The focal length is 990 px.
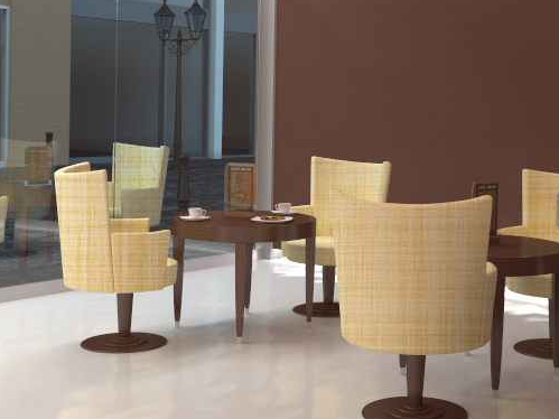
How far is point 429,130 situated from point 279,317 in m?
2.09

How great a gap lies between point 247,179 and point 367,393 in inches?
72.2

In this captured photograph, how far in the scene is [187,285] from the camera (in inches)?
304

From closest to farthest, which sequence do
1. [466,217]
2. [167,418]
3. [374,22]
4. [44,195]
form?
[466,217] < [167,418] < [44,195] < [374,22]

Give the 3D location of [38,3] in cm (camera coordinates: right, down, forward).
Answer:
(-167, -144, 705)

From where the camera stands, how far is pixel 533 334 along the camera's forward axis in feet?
19.9

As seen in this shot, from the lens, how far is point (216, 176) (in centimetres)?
847

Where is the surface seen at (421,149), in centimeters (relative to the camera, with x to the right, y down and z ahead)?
(112, -47, 776)

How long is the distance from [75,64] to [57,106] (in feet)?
1.12

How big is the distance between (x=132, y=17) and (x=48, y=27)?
0.75 m

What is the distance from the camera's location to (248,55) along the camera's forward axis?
8627 mm

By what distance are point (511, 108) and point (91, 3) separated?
318 cm

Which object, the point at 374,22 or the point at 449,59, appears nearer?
the point at 449,59

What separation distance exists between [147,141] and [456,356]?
3.37 m

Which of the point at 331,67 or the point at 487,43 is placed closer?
the point at 487,43

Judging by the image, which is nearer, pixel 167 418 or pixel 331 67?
pixel 167 418

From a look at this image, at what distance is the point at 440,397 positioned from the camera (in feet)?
15.7

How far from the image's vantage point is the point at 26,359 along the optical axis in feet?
18.3

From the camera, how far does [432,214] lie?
4.06 m

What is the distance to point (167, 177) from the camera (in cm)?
807

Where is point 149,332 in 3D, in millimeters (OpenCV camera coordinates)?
(-768, 727, 6176)

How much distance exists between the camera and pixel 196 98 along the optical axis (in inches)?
324

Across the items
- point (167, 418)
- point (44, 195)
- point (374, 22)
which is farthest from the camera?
point (374, 22)
